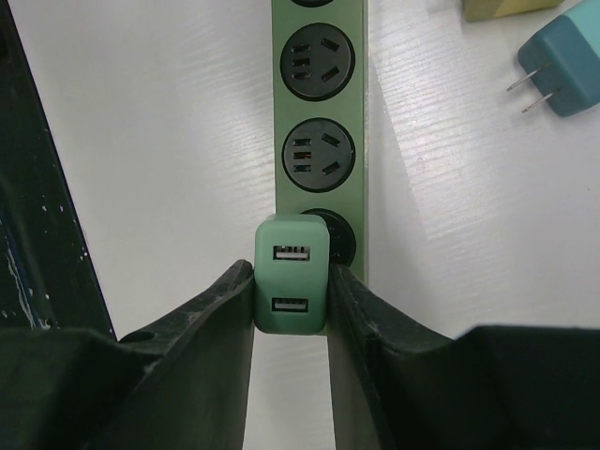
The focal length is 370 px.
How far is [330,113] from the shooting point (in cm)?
18.0

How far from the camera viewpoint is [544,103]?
183 mm

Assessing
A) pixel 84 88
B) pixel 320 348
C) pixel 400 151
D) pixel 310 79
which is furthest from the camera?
pixel 84 88

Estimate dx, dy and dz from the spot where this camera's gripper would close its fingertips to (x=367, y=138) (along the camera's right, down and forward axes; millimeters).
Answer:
(38, -61, 36)

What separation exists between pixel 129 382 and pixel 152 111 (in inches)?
8.66

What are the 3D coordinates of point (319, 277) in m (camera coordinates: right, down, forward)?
(0.007, 0.019, 0.127)

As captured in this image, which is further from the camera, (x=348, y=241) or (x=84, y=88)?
(x=84, y=88)

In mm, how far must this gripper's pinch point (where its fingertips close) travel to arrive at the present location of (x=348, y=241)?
44

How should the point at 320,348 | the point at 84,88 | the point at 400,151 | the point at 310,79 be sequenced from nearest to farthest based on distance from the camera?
the point at 310,79, the point at 400,151, the point at 320,348, the point at 84,88

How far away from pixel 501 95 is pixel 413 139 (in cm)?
4.8

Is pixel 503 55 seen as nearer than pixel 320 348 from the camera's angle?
Yes

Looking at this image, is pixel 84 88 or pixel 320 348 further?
pixel 84 88

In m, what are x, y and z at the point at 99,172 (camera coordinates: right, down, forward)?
(-0.133, -0.034, 0.246)

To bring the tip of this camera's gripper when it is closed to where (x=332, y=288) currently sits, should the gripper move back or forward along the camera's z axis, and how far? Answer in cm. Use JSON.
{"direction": "back", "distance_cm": 2.5}

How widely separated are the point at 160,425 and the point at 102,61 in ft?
0.822

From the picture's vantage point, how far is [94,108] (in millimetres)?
242

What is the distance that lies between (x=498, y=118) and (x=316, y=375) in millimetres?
178

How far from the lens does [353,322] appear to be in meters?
0.086

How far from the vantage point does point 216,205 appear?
22.9 cm

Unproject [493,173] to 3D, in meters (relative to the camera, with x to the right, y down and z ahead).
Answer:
(0.103, -0.025, 0.192)

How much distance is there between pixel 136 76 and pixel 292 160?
12.7cm

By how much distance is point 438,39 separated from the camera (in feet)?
0.625

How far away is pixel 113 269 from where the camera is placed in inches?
9.89

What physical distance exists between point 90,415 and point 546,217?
21.3 centimetres

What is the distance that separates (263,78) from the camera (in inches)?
8.41

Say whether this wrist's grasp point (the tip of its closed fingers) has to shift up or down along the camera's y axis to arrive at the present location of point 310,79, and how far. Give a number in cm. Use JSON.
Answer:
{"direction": "up", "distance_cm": 8.8}

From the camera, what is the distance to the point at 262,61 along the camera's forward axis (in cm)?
21.3
